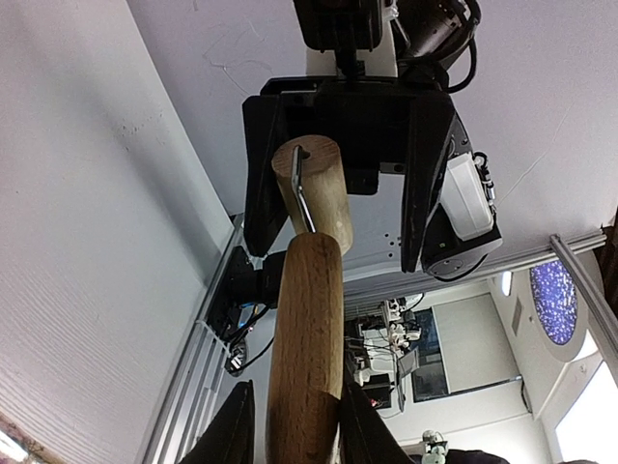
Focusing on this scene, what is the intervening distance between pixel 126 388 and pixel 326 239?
0.343 m

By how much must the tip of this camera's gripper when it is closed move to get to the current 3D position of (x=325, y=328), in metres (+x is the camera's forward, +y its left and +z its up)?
(0.011, -0.008, 0.018)

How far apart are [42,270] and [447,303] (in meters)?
6.344

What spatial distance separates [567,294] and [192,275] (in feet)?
10.606

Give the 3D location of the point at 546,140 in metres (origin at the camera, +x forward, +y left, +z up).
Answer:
(0.526, -0.500, 0.174)

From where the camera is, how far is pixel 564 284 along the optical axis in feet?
7.703

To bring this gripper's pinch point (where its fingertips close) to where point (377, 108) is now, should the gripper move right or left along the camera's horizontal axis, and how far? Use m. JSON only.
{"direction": "right", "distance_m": 0.038}

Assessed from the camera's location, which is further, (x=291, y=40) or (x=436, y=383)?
(x=436, y=383)

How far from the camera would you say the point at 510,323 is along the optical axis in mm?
4373

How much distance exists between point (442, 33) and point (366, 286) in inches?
27.81

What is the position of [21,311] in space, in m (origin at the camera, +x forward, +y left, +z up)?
(0.223, 0.261, -0.080)

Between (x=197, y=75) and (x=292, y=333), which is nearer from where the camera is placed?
(x=292, y=333)

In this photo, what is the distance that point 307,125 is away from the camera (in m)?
0.179

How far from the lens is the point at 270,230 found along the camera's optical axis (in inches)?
5.77

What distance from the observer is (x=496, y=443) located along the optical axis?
11.137 feet

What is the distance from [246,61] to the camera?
0.527 metres

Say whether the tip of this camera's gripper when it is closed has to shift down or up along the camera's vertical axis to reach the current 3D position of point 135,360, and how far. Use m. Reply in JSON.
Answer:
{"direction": "down", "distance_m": 0.114}

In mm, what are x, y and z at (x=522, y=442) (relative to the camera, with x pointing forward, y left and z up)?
(3210, -3145, -3054)

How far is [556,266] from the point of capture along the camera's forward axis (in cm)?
246.7

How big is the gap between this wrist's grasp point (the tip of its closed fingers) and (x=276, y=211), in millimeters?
86

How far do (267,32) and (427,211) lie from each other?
1.656 ft

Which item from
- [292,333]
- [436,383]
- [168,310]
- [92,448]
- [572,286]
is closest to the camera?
[292,333]

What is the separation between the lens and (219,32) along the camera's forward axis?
496 millimetres

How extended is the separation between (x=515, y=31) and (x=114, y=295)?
0.730m

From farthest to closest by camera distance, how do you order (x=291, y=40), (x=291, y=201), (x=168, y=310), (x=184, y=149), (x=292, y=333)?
1. (x=184, y=149)
2. (x=291, y=40)
3. (x=168, y=310)
4. (x=291, y=201)
5. (x=292, y=333)

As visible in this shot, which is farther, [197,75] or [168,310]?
[197,75]

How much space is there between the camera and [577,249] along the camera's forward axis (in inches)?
25.76
